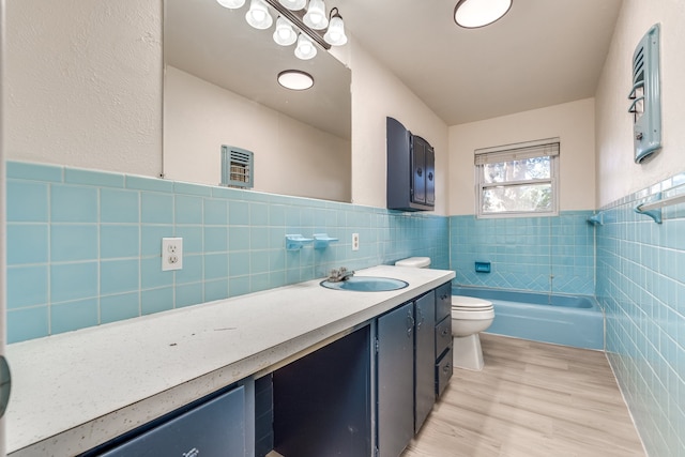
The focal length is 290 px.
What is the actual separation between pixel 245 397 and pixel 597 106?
380 centimetres

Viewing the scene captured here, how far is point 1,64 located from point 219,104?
104 cm

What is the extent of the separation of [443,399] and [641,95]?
1909 mm

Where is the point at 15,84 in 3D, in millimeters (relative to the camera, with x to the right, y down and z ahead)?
(-843, -373, 753)

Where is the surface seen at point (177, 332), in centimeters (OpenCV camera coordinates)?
(-45, 28, 80)

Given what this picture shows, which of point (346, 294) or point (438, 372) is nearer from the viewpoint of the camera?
point (346, 294)

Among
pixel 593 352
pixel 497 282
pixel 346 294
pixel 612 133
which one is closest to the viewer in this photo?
pixel 346 294

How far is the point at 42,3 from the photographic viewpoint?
798 millimetres

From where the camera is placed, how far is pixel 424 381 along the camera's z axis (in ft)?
4.97

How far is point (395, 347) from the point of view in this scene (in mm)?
1226

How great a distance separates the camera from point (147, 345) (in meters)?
0.70

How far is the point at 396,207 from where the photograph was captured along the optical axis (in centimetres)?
238

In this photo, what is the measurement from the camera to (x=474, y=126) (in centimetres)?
367

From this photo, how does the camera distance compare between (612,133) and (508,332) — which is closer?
(612,133)

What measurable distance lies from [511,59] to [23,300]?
3106 millimetres

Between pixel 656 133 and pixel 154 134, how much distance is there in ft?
6.35

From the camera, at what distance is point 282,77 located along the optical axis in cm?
155

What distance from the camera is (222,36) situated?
1268 mm

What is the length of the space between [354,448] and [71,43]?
64.4 inches

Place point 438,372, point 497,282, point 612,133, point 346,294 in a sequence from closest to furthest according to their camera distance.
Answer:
point 346,294 → point 438,372 → point 612,133 → point 497,282

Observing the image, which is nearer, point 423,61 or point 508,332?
point 423,61

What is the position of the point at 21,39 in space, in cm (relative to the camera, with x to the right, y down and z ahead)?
(-84, -50, 77)

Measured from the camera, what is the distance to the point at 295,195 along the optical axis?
5.17 feet
